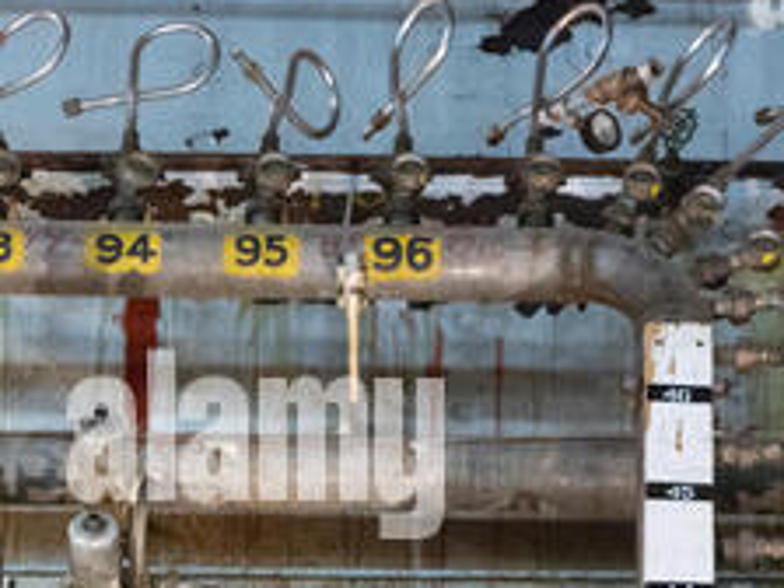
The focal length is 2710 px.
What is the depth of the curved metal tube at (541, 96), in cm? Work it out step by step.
Edge pixels: (607, 5), (527, 145)
Physical span ≈ 38.2 cm
Span in the image = √((607 − 527)² + (145 − 5)²) = 161 px
Depth = focal length × physical span / span in the image = 2710 × 38.2 / 161 = 643.0 cm
